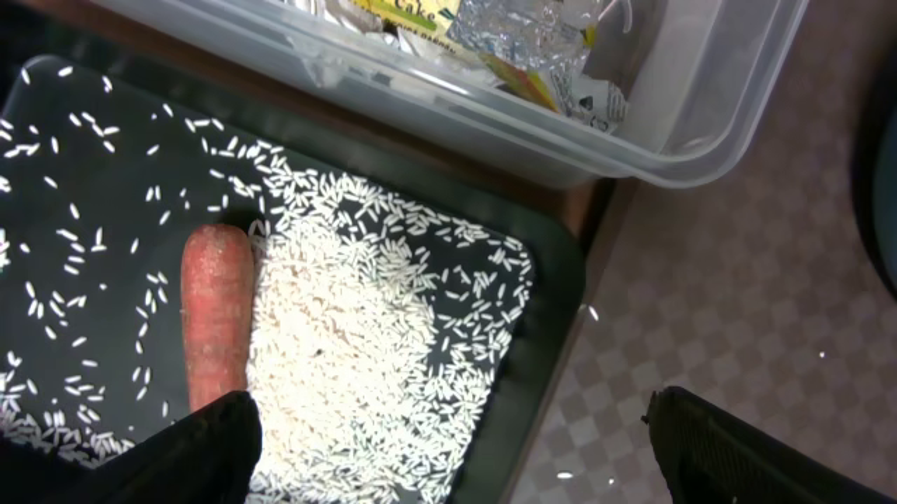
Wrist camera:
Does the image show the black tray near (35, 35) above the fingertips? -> yes
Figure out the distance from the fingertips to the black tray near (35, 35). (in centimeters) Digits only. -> 24.3
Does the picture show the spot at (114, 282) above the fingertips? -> yes
